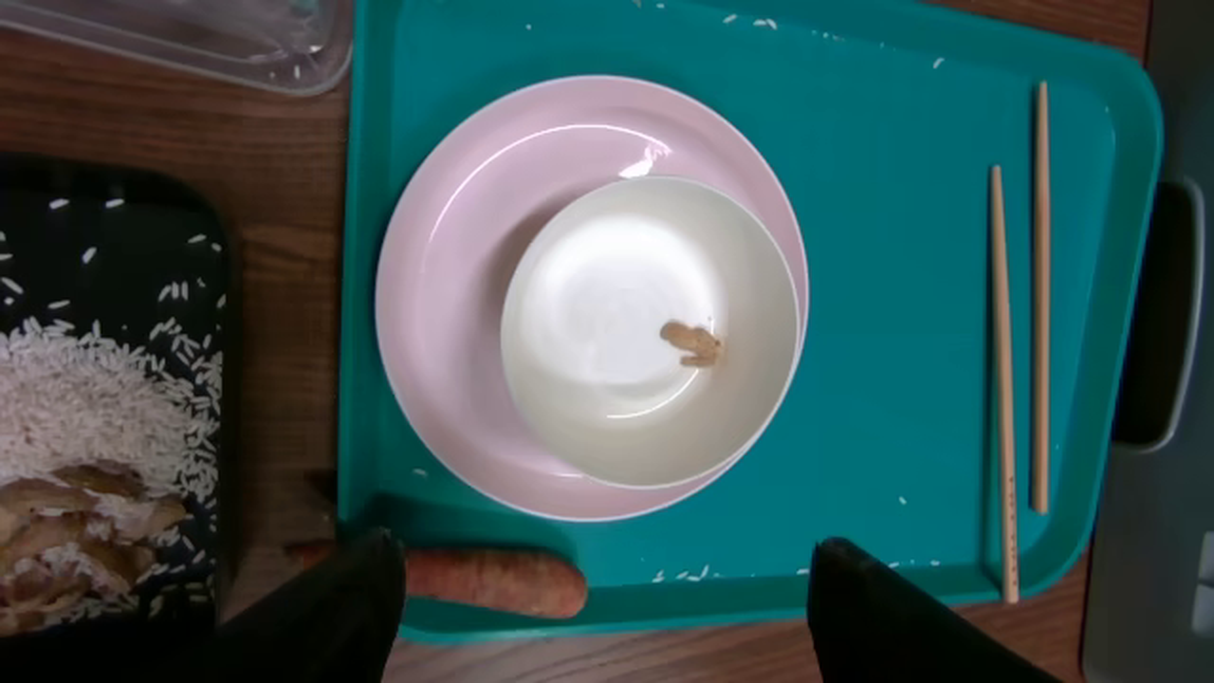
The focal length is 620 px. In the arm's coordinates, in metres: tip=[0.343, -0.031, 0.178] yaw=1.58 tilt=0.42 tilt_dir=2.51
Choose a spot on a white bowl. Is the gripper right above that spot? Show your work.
White bowl: at (655, 255)
Going straight down, the gripper lands at: (505, 385)
Gap right in the picture: about 0.068 m
Gap up in the picture: about 0.050 m
Picture right, in the arm's axes = (cos(yaw), sin(yaw)) = (cos(1.58), sin(1.58)) = (-0.009, 1.000)
Picture up, in the arm's axes = (-sin(yaw), cos(yaw)) = (-1.000, -0.009)
Move = gap right * picture right + gap up * picture up = 0.068 * (-0.009, 1.000) + 0.050 * (-1.000, -0.009) = (-0.051, 0.068) m
Goal = tip + move = (0.343, -0.031) + (-0.051, 0.068) = (0.292, 0.037) m
Distance to move = sqrt((-0.051)^2 + 0.068^2) = 0.085 m
Lined up (within 0.02 m)? 0.085 >= 0.02, so no
